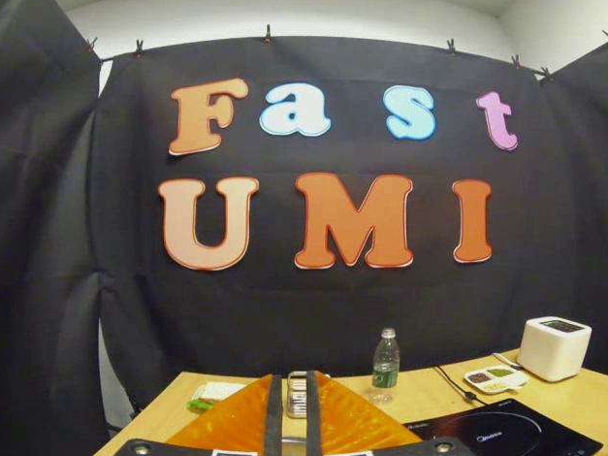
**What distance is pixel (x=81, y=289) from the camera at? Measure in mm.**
about 762 mm

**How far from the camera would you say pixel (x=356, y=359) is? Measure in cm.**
about 92.0 cm

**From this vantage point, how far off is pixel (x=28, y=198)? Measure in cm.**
about 61.4 cm

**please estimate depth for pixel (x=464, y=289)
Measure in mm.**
about 923 mm

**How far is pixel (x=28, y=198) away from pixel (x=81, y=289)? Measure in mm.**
about 357 mm

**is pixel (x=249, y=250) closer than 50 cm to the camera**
no

